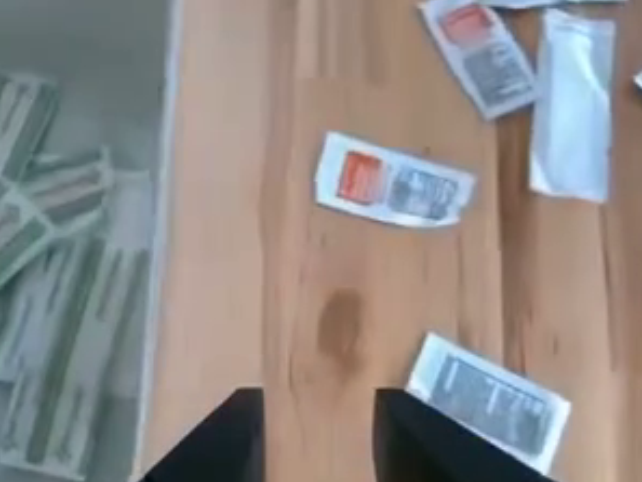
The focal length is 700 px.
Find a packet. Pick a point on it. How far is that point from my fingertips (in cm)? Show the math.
Where the fingertips would meet: at (328, 412), depth ≈ 10.9 cm
Packet: at (487, 400), depth ≈ 27.0 cm
Ahead = object depth - fingertip depth = 27.0 - 10.9 = 16.1 cm
Right of the fingertips ≈ 7.7 cm
Down from the fingertips ≈ 2.3 cm
Distance = sqrt(ahead^2 + right^2 + down^2) = sqrt(16.1^2 + 7.7^2 + 2.3^2) = 18.0 cm
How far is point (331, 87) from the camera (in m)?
0.30
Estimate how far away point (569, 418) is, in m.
0.27
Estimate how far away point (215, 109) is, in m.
0.29
